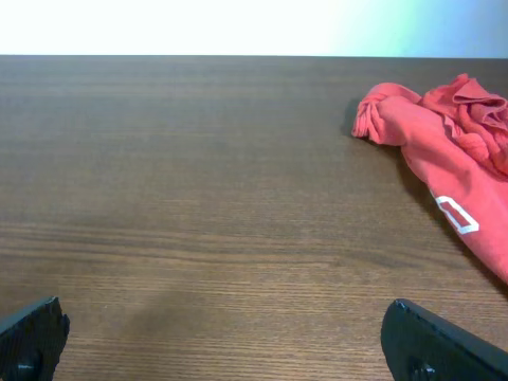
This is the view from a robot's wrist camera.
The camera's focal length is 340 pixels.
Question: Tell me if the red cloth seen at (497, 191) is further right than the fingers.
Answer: yep

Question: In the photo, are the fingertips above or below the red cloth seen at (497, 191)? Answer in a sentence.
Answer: In the photo, the fingertips are below the red cloth seen at (497, 191).

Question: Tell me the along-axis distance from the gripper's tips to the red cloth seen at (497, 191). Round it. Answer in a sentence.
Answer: The red cloth seen at (497, 191) is 19 cm ahead.

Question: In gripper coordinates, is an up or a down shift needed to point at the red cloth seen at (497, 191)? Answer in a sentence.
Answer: In the gripper's frame, the vertical direction toward the red cloth seen at (497, 191) is down.

